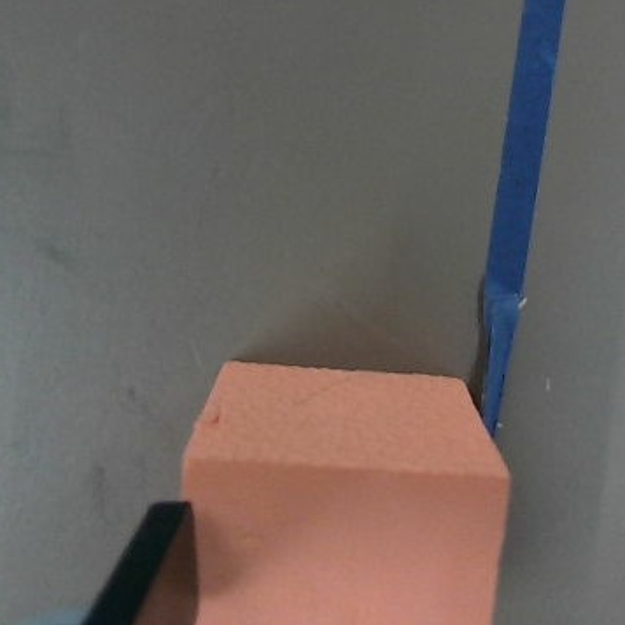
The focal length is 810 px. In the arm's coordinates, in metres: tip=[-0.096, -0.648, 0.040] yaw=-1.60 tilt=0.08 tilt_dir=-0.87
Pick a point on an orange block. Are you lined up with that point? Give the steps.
Orange block: at (349, 499)
Going straight down, the gripper lands at: (436, 516)
Gap right in the picture ≈ -0.017 m
Gap up in the picture ≈ 0.011 m
Picture right, in the arm's axes = (cos(yaw), sin(yaw)) = (cos(-1.60), sin(-1.60)) = (-0.029, -1.000)
Picture up, in the arm's axes = (-sin(yaw), cos(yaw)) = (1.000, -0.029)
Move = gap right · picture right + gap up · picture up = -0.017 · (-0.029, -1.000) + 0.011 · (1.000, -0.029) = (0.011, 0.017) m
Goal = tip + move = (-0.096, -0.648) + (0.011, 0.017) = (-0.085, -0.631) m
Distance to move = √(0.011² + 0.017²) = 0.02025 m
Lined up (within 0.02 m)? 0.02025 ≥ 0.02, so no
